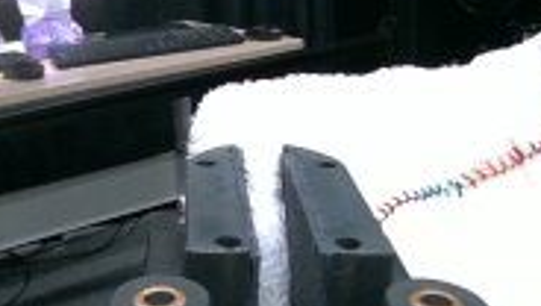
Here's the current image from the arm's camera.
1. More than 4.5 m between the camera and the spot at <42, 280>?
no
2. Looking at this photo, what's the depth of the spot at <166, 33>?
roughly 1.504 m
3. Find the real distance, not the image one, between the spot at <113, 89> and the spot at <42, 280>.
roughly 1.048 m
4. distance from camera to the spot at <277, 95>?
roughly 0.126 m
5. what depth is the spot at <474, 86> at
roughly 0.145 m
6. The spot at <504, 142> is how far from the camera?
roughly 0.137 m
